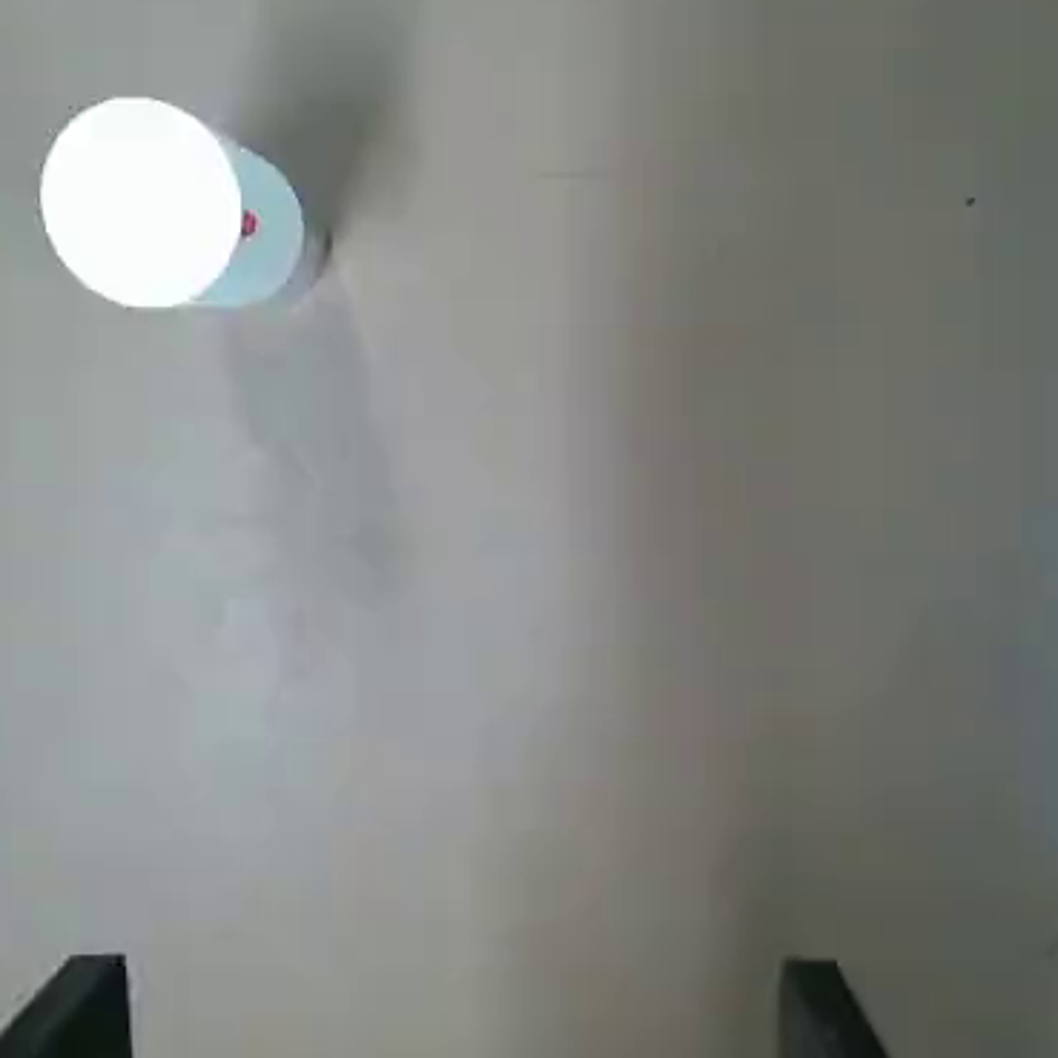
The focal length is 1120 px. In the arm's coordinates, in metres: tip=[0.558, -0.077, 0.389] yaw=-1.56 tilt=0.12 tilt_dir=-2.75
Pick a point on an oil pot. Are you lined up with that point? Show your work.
Oil pot: pixel (147, 199)
Spot straight below the gripper: (480, 525)
Offset right in the picture: about -0.096 m
Offset up in the picture: about 0.128 m
Picture right, in the arm's axes = (cos(yaw), sin(yaw)) = (cos(-1.56), sin(-1.56)) = (0.011, -1.000)
Picture up, in the arm's axes = (-sin(yaw), cos(yaw)) = (1.000, 0.011)
Move = offset right * picture right + offset up * picture up = -0.096 * (0.011, -1.000) + 0.128 * (1.000, 0.011) = (0.127, 0.097) m
New position = tip + move = (0.558, -0.077) + (0.127, 0.097) = (0.685, 0.020) m
Length of the move = sqrt(0.127^2 + 0.097^2) = 0.160 m
Lined up (within 0.02 m)? 0.160 >= 0.02, so no
